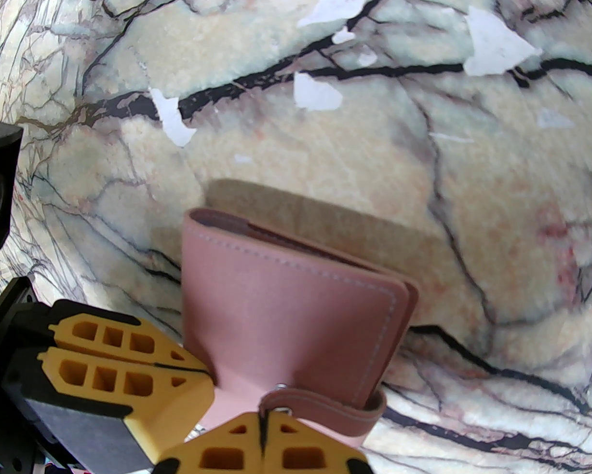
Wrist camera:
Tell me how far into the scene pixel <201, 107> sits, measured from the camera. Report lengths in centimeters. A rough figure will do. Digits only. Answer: 10
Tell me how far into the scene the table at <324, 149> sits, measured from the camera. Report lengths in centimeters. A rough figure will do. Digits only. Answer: 9
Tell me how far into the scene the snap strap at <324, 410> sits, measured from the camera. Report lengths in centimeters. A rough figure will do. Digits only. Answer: 9
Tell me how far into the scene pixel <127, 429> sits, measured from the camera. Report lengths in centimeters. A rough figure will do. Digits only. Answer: 8
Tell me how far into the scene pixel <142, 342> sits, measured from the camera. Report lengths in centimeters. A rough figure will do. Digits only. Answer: 11
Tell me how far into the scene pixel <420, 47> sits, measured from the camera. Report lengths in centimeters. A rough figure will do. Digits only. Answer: 7
